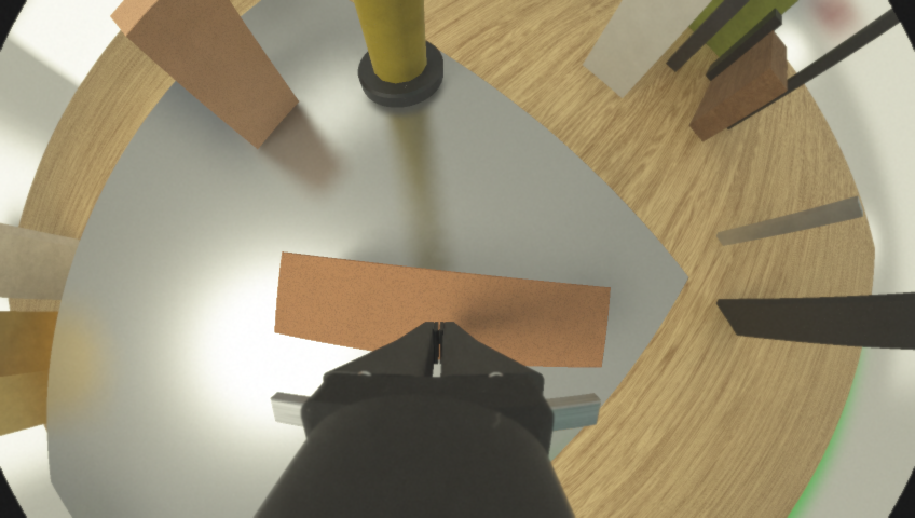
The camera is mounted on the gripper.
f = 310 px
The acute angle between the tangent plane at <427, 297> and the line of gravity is 90 deg.
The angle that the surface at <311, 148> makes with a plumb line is 90 deg.
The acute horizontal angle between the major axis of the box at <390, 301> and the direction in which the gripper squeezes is 6 deg.
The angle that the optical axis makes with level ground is 84 deg.
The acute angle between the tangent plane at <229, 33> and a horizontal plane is 90 deg.
